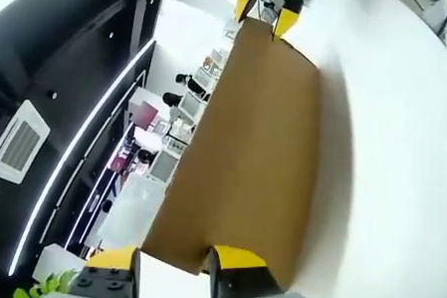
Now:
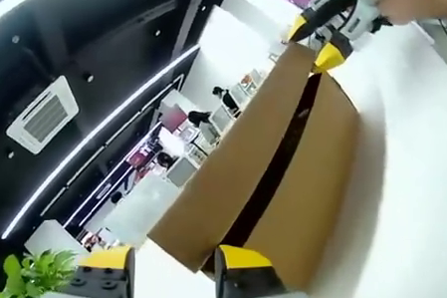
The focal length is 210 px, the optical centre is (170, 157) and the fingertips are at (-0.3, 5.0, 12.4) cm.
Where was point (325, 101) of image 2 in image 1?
[283, 68]
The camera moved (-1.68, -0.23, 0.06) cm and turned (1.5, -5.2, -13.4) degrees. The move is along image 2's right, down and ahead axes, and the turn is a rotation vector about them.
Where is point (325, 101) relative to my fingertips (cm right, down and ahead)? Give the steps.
Match in image 1: (283, 68)
Lens distortion: too large to triangulate
Depth ≈ 19.2 cm
Right of the camera ≈ 18.2 cm
Down from the camera ≈ -6.6 cm
From the fingertips = (right, down, depth) - fingertips = (18.2, -6.6, 19.2) - (-0.3, 5.0, 12.4) = (18.5, -11.6, 6.8) cm
Between the fingers? no
